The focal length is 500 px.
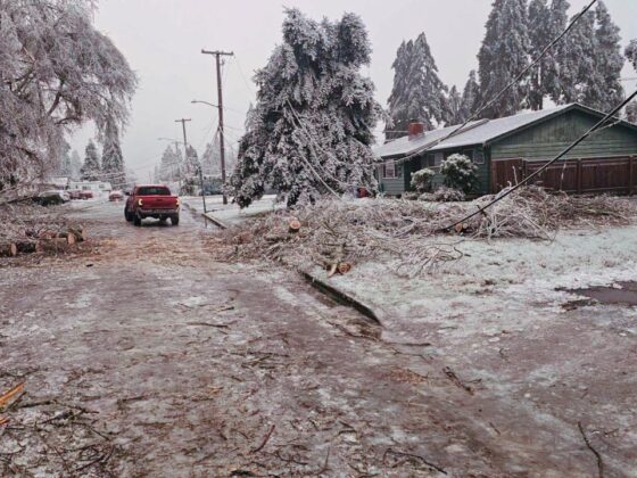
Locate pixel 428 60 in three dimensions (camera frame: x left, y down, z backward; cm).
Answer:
(-1163, -1893, -5397)

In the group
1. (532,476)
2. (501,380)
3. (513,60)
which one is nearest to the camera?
(532,476)

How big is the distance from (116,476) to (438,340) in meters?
3.40

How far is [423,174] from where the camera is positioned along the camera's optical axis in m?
25.2

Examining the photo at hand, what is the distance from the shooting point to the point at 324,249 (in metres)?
10.2

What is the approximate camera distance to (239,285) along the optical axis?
8.55 meters

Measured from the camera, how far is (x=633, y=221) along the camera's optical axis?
12575 millimetres

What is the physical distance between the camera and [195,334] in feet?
18.3

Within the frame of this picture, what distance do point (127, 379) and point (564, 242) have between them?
861cm

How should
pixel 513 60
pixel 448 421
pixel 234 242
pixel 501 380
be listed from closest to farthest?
pixel 448 421 → pixel 501 380 → pixel 234 242 → pixel 513 60

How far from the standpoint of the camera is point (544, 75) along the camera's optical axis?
4577 cm

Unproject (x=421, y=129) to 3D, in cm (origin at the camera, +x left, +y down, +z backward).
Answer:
(-700, -749, -3462)

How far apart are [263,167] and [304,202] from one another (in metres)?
2.40

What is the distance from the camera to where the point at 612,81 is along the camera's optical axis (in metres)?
44.8

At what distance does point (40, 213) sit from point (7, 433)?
629 inches

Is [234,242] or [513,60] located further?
[513,60]

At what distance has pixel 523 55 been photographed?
150ft

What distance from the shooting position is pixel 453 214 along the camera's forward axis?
11.6 m

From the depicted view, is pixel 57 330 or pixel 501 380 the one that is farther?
pixel 57 330

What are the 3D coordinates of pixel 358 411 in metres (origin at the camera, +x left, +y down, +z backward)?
(-0.29, 1.23, -3.61)

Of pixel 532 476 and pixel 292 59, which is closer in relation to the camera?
pixel 532 476

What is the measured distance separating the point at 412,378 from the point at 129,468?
2357 millimetres

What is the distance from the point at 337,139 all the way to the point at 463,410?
16.9 metres
